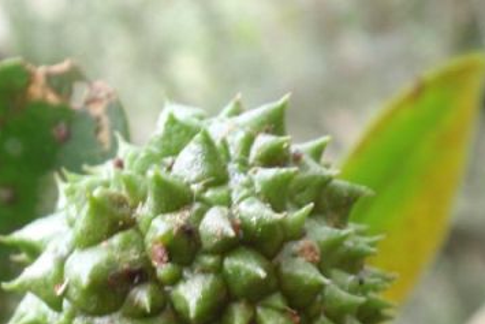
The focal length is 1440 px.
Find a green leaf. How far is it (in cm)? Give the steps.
Pixel: (416, 166)
Edge pixels: (385, 294), (454, 59)
Size in pixels = √((454 − 385)² + (294 − 59)²) = 245 px
Real size ≈ 3.3 cm
Depth = focal length × real size / size in pixels = 1440 × 3.3 / 245 = 19.4 cm
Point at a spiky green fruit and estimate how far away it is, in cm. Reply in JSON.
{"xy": [204, 297], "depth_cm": 13.3}
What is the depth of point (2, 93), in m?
0.154
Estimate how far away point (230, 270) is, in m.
0.133
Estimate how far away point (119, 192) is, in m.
0.136
